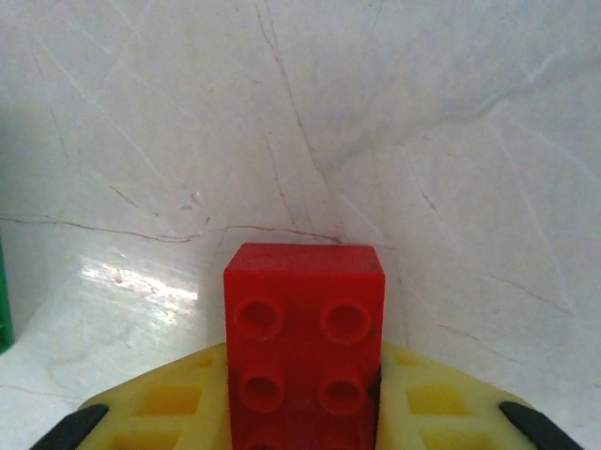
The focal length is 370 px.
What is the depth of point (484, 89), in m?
0.08
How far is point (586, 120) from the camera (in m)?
0.08
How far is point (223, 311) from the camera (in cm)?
9.6
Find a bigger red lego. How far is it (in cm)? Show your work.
Pixel: (305, 304)
Edge pixels: (227, 346), (380, 346)
Span in pixels = 380 - 227 = 153 px
Physical span ~ 3.1 cm
Distance from the camera = focal length * physical span / span in pixels = 370 * 3.1 / 153 = 7.5 cm
